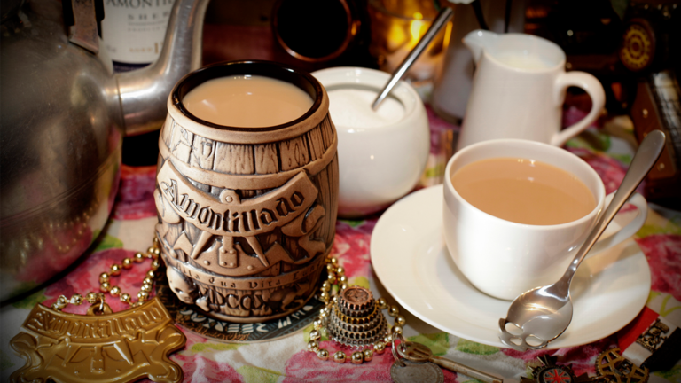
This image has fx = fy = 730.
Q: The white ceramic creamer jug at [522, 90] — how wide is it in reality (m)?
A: approximately 0.089 m
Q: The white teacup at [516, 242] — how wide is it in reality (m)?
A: approximately 0.080 m
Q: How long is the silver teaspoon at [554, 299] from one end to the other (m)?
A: approximately 0.139 m
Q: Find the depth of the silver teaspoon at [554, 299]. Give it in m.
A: approximately 0.391 m
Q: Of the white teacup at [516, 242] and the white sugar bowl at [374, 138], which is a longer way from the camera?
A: the white sugar bowl
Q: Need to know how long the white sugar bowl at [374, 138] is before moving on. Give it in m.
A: approximately 0.089 m
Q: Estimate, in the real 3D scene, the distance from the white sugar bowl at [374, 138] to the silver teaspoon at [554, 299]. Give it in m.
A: approximately 0.140 m
